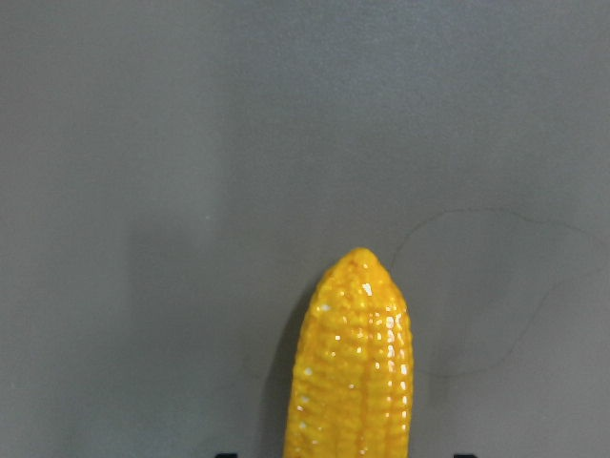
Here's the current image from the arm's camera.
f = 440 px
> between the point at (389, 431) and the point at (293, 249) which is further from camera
The point at (293, 249)
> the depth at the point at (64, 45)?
14.9 centimeters
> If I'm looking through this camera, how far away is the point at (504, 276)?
16.9 centimeters
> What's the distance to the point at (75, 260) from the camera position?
16.1 centimeters
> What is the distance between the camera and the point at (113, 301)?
16.4 centimeters
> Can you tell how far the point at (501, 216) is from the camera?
16.5 centimeters
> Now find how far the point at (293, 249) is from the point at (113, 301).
7.0 centimeters
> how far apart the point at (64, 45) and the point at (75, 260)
7.5 centimeters
